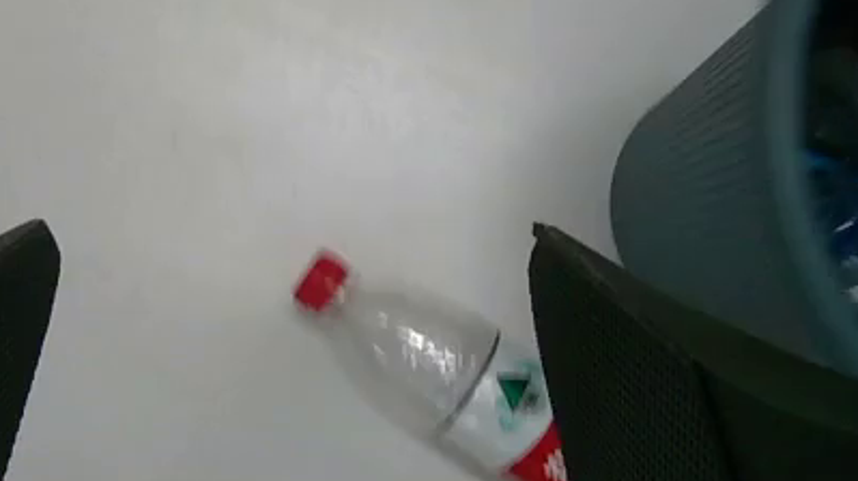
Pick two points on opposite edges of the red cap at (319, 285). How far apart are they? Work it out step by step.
Actual span ≈ 3.4 cm
Opposite edges: (306, 308), (339, 255)
Span in pixels = √((339 - 306)² + (308 - 255)²) = 62 px
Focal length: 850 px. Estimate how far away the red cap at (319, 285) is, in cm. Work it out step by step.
Depth = focal length × actual span / span in pixels = 850 × 3.4 / 62 = 46.6 cm
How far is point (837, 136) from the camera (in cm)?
37.6
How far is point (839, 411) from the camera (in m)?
0.069
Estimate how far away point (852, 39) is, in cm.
36.2
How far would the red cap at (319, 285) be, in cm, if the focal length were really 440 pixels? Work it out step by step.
Depth = focal length × actual span / span in pixels = 440 × 3.4 / 62 = 24.1 cm
